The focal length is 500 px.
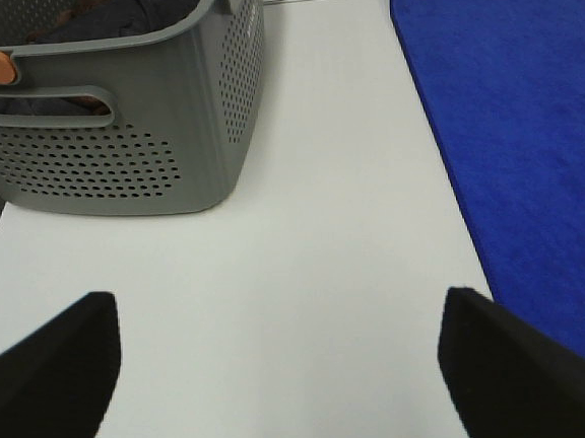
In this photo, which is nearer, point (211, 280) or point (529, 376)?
point (529, 376)

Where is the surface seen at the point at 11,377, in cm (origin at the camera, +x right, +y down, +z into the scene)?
(-4.4, 2.5, 8.0)

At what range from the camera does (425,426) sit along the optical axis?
345mm

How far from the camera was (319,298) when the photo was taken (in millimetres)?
406

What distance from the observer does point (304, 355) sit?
1.242ft

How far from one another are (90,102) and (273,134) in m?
0.21

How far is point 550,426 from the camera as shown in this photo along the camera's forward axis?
0.266 ft

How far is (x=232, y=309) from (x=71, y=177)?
17.4 centimetres

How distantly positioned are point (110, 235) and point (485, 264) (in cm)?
32.6

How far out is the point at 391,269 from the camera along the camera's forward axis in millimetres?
419

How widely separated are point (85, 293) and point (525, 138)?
0.43m

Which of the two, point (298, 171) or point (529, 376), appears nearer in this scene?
point (529, 376)

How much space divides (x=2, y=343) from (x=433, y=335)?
1.092ft

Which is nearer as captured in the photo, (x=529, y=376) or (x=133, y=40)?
(x=529, y=376)

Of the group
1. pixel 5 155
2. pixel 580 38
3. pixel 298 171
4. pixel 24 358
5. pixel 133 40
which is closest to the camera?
pixel 24 358

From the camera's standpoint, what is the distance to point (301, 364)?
37.4cm

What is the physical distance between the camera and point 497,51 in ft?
1.93

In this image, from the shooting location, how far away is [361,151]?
50.3cm

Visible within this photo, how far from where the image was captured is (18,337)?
39.9 centimetres

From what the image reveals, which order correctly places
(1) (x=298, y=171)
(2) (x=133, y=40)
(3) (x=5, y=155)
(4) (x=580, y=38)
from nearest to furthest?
(2) (x=133, y=40)
(3) (x=5, y=155)
(1) (x=298, y=171)
(4) (x=580, y=38)

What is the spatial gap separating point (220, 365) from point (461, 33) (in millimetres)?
486

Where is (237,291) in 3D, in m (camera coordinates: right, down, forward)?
(-0.046, 0.059, 0.414)

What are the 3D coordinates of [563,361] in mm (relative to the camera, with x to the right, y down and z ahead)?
(45, 24, 87)
